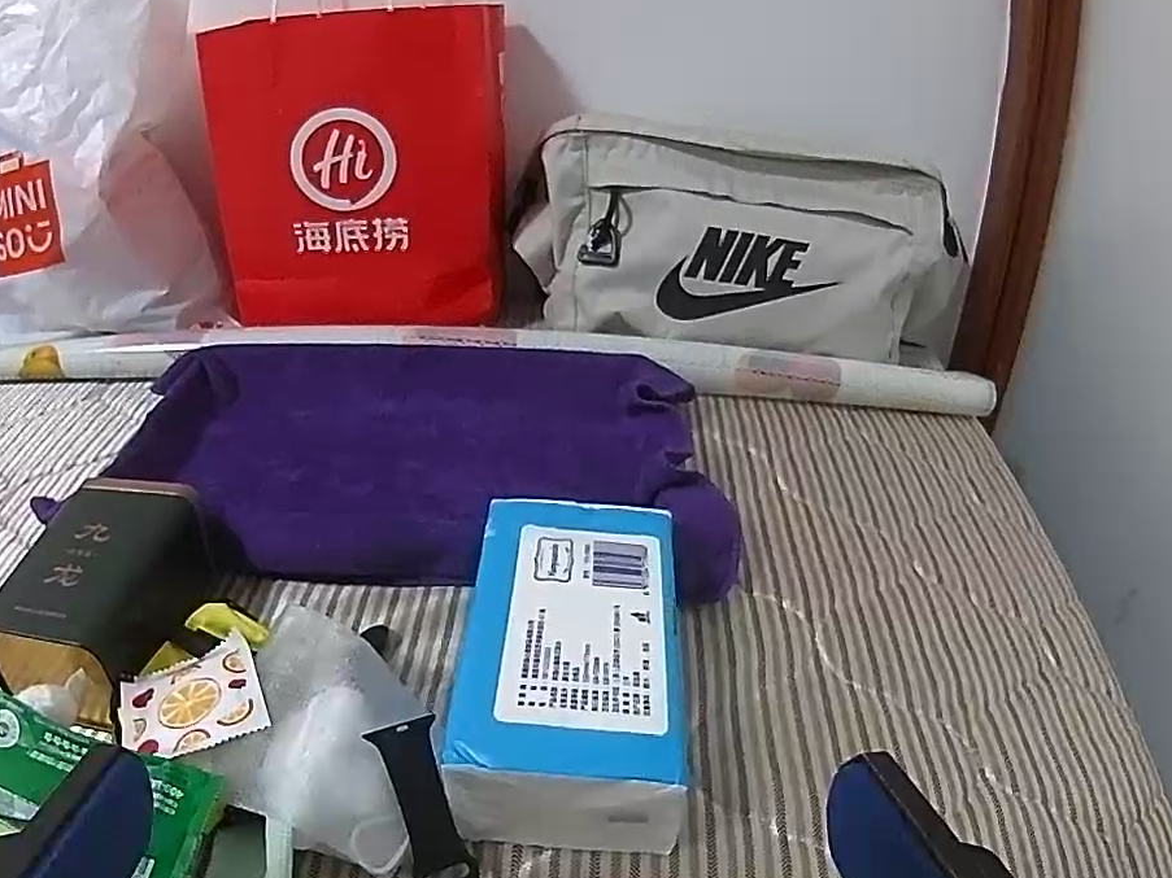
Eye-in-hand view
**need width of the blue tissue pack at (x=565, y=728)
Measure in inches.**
3.4 in, roughly.

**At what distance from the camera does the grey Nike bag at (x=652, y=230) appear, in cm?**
About 56.4 cm from the camera.

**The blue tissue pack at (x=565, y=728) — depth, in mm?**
It's about 280 mm away.

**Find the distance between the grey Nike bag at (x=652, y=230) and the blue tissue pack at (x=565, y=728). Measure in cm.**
About 42.0 cm apart.

